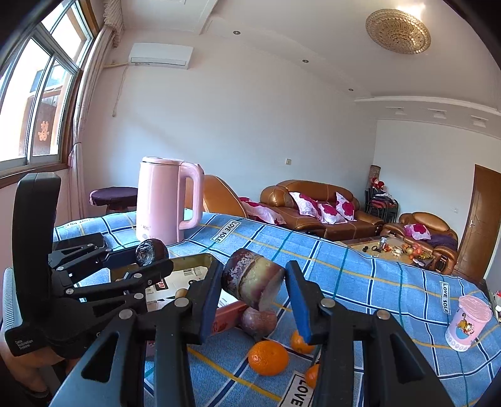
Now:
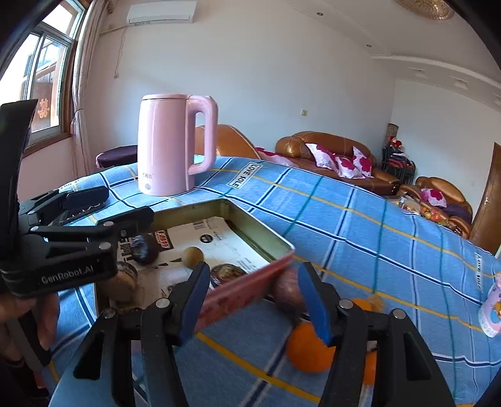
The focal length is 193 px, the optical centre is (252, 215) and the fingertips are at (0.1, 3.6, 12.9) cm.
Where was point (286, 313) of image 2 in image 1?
[250, 336]
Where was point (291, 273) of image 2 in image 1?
[255, 308]
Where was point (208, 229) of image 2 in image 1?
[195, 276]
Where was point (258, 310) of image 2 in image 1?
[229, 334]
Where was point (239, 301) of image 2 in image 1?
[216, 325]
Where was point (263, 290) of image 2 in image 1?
[233, 320]
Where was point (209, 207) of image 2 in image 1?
[196, 259]
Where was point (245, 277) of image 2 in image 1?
[222, 308]
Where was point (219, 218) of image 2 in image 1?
[203, 268]
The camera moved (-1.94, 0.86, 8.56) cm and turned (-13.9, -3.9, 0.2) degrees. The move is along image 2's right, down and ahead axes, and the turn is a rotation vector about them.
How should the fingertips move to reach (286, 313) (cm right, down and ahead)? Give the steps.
Match in image 1: (250, 336)
Lens distortion: too large to triangulate
Estimated depth ≈ 17.6 cm
Right of the camera ≈ 3.4 cm
Down from the camera ≈ 10.0 cm
Offset = (right, down, depth) - fingertips = (3.4, 10.0, 17.6) - (0.1, 3.6, 12.9) = (3.3, 6.4, 4.7) cm
If I closed now, would that point be between the fingertips? no
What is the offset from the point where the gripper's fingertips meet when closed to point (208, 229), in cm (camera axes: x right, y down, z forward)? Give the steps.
Match in image 1: (195, 276)
Lens distortion: small
Without the rotation = (195, 276) rotated by (13.9, 3.9, -0.2) degrees = (211, 227)
Parallax in x = 211 - 208 = 3 px, too small to triangulate
Estimated depth ≈ 28.5 cm
Right of the camera = (x - centre x) × depth / focal length = (208 - 252) × 28.5 / 193 = -6.5 cm
Down from the camera = (y - centre y) × depth / focal length = (229 - 215) × 28.5 / 193 = 2.1 cm
Offset = (right, down, depth) - fingertips = (-6.5, 2.1, 28.5) - (0.1, 3.6, 12.9) = (-6.6, -1.5, 15.6) cm
If I closed now, would that point be between the fingertips? no
